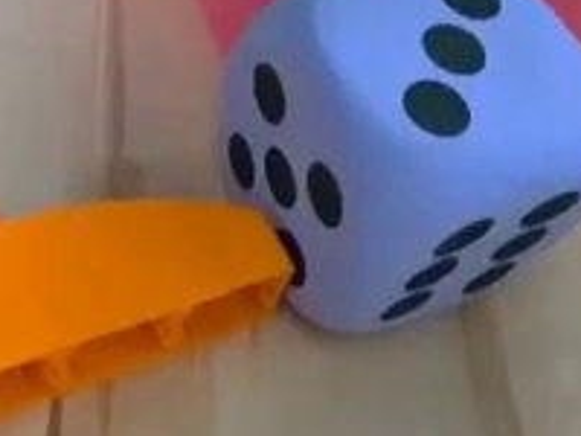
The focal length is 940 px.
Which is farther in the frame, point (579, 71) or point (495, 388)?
point (495, 388)

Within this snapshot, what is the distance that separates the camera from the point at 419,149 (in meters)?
0.218

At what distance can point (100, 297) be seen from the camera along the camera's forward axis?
235 mm

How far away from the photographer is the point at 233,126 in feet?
0.869

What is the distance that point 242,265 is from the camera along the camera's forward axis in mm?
251

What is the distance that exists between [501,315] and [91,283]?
0.427ft

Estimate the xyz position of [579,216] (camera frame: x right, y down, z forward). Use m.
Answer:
(0.074, -0.001, 0.252)

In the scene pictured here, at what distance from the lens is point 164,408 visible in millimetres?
256

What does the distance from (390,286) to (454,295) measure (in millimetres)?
29

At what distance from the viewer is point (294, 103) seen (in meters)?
0.238

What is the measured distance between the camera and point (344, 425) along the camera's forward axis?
26.7cm

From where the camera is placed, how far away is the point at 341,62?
225 millimetres

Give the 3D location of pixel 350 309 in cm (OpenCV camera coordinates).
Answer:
(1.5, 2.4, 25.9)

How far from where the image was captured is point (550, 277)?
0.311 meters

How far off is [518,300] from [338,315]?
0.071m

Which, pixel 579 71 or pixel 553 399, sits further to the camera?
pixel 553 399

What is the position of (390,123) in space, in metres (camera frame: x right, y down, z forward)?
(0.023, -0.022, 0.219)

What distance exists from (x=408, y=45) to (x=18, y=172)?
0.124m

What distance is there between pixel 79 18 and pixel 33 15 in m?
0.016
